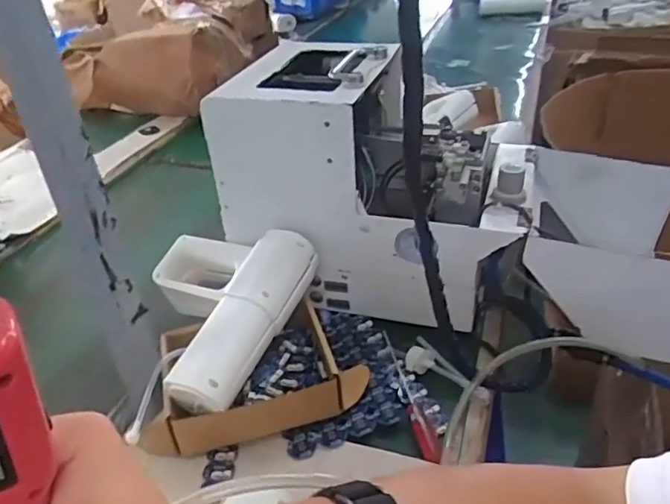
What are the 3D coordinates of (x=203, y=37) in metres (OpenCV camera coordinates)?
(-0.290, -0.472, 1.283)

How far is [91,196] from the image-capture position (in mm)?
473

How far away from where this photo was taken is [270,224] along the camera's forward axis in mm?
674

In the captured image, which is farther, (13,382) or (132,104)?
(132,104)

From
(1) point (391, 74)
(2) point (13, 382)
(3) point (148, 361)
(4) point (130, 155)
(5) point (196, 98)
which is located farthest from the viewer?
(5) point (196, 98)

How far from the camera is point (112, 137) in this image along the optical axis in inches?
57.80

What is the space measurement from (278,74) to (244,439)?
15.94 inches

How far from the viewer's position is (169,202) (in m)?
1.071

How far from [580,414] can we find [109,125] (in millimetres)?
1354

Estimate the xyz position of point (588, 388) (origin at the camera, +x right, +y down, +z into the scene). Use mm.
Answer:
(598, 320, 1372)

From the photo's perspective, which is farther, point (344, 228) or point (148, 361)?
point (344, 228)

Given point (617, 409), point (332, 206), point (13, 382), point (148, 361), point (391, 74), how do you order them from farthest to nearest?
point (617, 409)
point (391, 74)
point (332, 206)
point (148, 361)
point (13, 382)

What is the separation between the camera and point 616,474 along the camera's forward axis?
324 mm

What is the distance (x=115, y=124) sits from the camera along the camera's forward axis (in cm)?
145.2

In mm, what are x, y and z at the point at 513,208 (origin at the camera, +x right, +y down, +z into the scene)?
(189, -46, 616)

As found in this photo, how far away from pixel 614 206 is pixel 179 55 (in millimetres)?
936

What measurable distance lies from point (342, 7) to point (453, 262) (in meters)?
2.196

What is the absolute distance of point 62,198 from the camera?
1.539 ft

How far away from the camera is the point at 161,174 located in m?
1.112

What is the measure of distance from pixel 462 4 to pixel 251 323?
92.33 inches

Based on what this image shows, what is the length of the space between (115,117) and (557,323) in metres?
1.174

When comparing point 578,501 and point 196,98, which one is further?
point 196,98

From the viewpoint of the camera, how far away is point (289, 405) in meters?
0.551
